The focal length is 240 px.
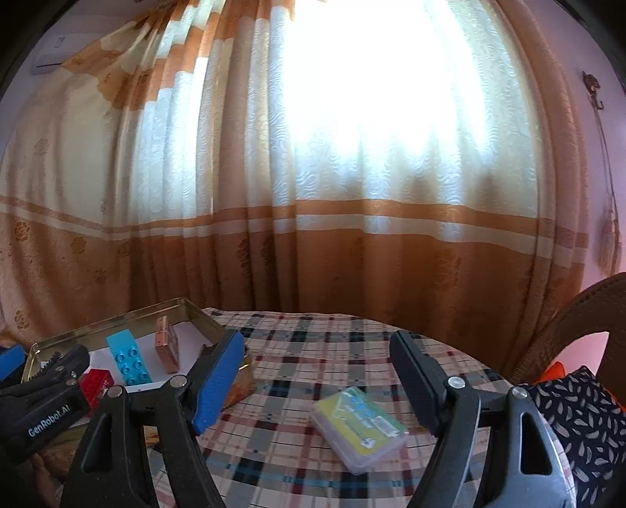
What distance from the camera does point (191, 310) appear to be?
1.077 feet

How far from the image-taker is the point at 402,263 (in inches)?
18.69

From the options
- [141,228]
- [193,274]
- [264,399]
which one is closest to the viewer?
[264,399]

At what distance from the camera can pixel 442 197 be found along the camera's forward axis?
0.371m

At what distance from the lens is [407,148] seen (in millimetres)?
431

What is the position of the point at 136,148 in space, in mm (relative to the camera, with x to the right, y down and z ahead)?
(-945, -641, 884)

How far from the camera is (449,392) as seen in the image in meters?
0.065

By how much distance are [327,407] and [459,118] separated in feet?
1.626

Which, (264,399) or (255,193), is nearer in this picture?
(264,399)

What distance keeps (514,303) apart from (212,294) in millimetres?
816

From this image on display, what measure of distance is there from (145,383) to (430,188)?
0.543 meters

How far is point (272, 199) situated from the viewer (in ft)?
1.826

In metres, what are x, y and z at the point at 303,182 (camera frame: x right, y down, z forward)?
(-0.027, -0.184, 0.485)

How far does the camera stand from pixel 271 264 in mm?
633

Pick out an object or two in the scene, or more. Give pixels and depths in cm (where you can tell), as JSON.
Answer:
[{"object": "patterned cushion", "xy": [583, 414]}, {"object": "round table", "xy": [337, 340], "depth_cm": 32.4}, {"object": "orange curtain", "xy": [352, 254], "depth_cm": 53.1}, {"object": "clear yellow-green card case", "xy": [358, 428]}, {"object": "wicker chair", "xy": [587, 313]}]

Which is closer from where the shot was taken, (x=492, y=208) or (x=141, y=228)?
(x=492, y=208)

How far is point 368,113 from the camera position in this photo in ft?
1.317

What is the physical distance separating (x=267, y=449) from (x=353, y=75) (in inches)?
25.41
